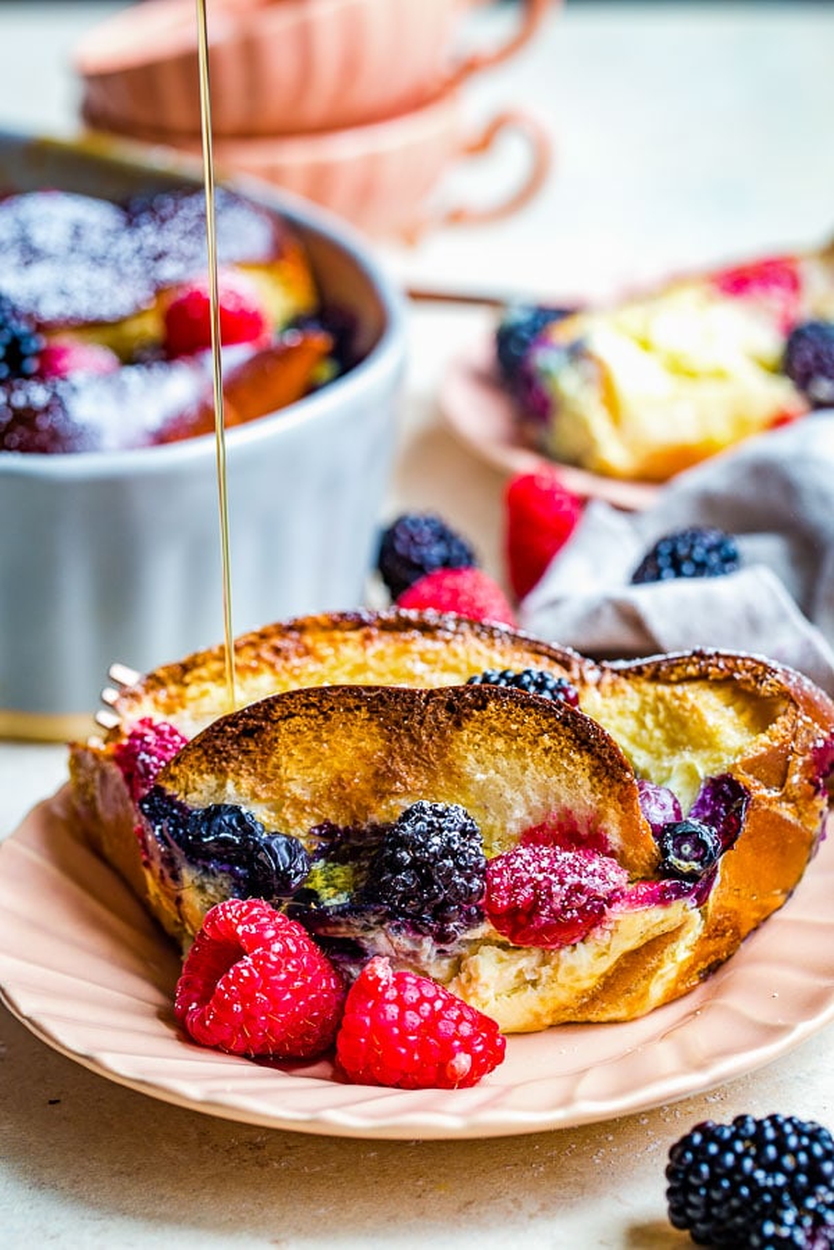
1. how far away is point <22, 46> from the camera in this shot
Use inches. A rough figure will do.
Maybe 40 in.
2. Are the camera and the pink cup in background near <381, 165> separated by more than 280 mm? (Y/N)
Y
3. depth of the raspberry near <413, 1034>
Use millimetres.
Depth: 380 mm.
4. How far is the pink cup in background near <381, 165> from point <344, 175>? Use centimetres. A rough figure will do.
roughly 1 cm
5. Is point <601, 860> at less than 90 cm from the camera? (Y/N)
Y
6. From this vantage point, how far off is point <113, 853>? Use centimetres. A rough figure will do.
I'd say 42 cm.
